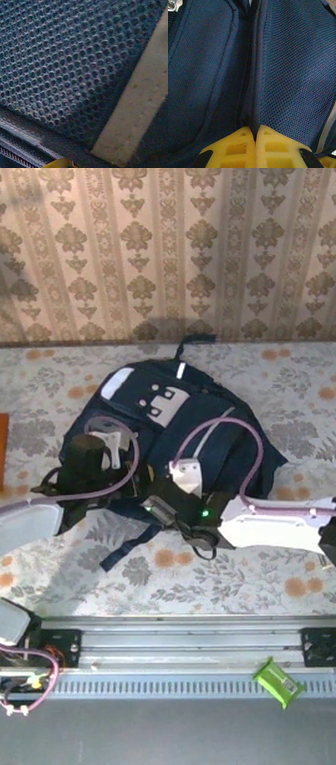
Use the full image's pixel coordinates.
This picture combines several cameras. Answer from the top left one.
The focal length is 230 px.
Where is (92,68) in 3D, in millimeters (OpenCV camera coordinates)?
(3, -5, 73)

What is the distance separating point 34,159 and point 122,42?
0.201 feet

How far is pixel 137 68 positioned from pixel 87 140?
30 mm

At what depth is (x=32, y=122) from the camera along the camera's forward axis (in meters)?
0.08

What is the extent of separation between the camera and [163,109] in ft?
0.23

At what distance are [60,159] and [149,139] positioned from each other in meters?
0.04

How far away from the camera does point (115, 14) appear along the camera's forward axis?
2.75 inches

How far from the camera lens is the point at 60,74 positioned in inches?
3.00

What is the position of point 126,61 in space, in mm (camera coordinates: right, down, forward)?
(13, -7, 70)

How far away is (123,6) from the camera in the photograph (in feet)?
0.23

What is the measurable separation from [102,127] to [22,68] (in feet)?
0.11

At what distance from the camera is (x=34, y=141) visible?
80mm

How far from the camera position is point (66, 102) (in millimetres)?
77

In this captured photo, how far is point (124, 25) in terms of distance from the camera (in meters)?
0.07

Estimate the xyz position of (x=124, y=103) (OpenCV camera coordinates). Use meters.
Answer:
(0.013, 0.006, 0.072)

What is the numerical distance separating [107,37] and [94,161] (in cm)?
4.1

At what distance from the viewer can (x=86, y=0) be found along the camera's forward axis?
0.07 metres

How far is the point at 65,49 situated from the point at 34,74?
0.01 meters
